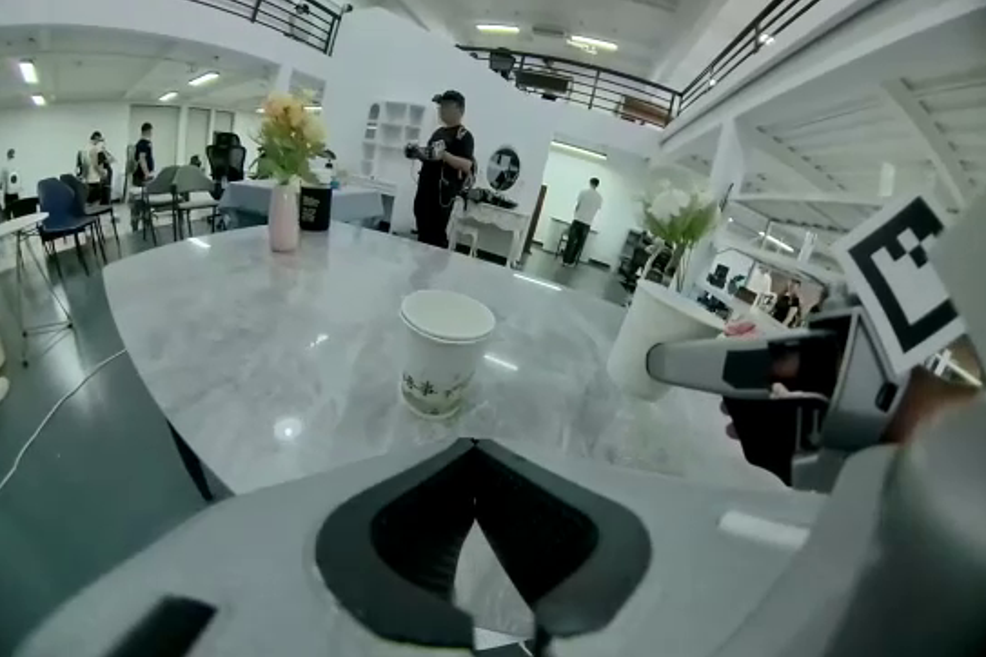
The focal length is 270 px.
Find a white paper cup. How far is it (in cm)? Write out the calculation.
Location: (449, 327)
Endpoints: (404, 353), (480, 355)
Size in the image = √((480 - 404)² + (355 - 353)²) = 76 px
Real size ≈ 5.2 cm
Depth = focal length · real size / size in the image = 270 · 5.2 / 76 = 18.5 cm
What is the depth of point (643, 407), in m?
0.281
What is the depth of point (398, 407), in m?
0.211
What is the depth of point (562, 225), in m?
4.498
